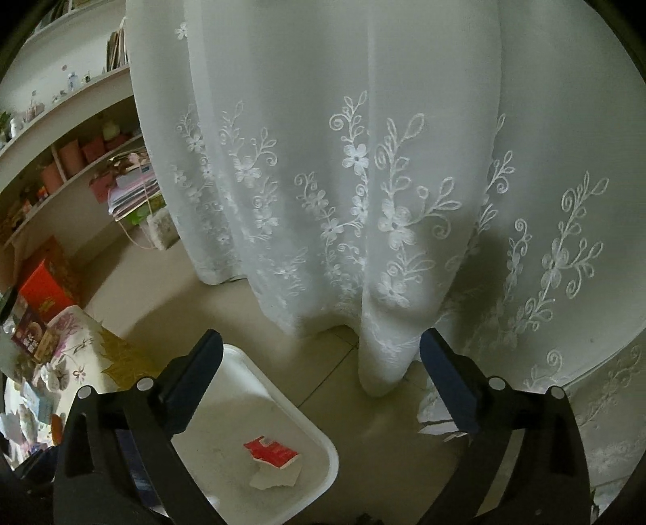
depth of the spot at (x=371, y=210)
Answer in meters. 0.207
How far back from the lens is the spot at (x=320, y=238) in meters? 0.372
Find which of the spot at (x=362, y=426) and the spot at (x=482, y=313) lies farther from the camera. spot at (x=362, y=426)
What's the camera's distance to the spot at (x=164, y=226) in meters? 0.832
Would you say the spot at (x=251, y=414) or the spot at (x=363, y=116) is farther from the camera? spot at (x=251, y=414)
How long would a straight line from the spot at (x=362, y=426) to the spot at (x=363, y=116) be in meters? 0.531
